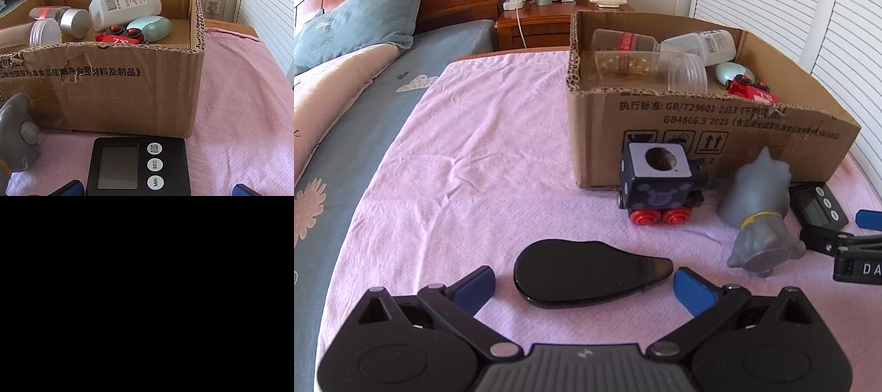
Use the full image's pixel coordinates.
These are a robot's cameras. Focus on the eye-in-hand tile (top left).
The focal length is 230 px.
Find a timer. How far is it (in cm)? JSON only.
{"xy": [139, 170], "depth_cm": 15.2}
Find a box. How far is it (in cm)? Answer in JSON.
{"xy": [105, 93], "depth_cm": 14.3}
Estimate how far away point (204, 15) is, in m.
1.164
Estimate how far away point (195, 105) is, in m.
0.147
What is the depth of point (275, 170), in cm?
15.8
